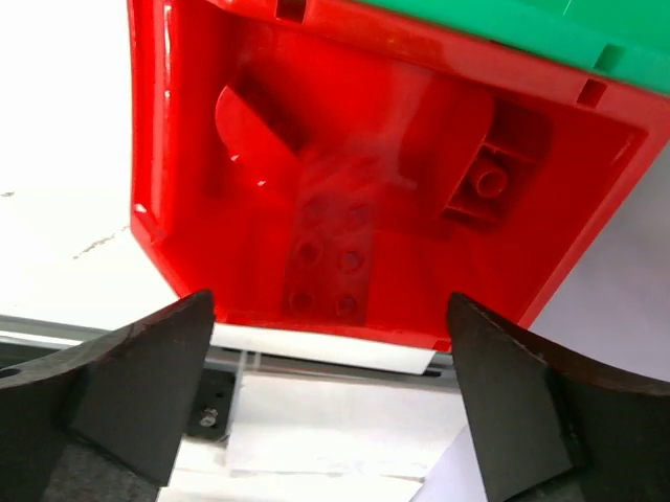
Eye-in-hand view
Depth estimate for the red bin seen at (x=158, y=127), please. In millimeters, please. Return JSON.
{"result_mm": 153}
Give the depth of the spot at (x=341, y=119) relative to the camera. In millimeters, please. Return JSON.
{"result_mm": 194}
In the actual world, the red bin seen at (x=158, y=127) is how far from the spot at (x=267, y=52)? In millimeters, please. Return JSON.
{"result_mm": 57}
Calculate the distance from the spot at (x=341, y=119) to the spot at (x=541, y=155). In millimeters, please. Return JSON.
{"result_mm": 89}
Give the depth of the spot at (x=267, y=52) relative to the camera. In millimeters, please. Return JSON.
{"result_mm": 174}
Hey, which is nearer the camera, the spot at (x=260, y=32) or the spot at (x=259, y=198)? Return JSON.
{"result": "spot at (x=260, y=32)"}
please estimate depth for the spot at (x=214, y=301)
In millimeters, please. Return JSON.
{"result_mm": 152}
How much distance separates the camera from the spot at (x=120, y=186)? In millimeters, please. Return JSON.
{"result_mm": 211}
